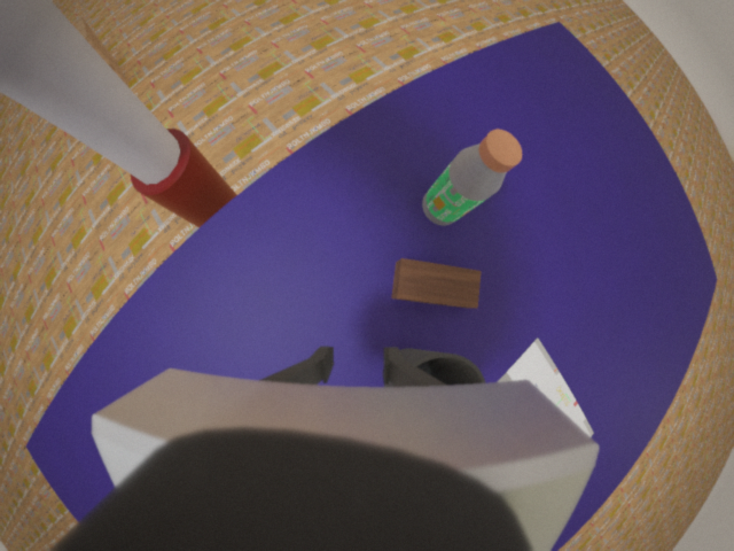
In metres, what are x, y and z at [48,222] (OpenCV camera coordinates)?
(-1.454, -0.244, 0.813)

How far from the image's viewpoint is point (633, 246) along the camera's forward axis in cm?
35.9

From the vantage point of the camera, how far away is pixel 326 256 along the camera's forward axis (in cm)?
30.9

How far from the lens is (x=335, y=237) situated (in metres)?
0.31

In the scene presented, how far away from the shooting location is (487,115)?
0.35m

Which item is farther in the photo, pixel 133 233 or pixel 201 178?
pixel 133 233

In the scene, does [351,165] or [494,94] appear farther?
[494,94]

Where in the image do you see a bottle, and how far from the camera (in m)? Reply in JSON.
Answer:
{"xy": [471, 177], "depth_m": 0.215}

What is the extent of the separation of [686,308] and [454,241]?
57.4 cm

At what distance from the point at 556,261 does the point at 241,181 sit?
93.3 centimetres

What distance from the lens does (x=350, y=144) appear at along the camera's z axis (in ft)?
1.06

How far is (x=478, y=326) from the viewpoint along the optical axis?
318 mm

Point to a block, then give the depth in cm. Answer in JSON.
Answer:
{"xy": [436, 284], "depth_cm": 28.8}

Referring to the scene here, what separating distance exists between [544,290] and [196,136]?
1168mm

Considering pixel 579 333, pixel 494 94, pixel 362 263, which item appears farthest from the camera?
pixel 494 94

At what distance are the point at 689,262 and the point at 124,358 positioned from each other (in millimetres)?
1003

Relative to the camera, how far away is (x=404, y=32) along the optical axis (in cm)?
105.2

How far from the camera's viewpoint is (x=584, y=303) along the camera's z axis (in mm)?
337

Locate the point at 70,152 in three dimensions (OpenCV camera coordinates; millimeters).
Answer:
(-1404, -584, 849)
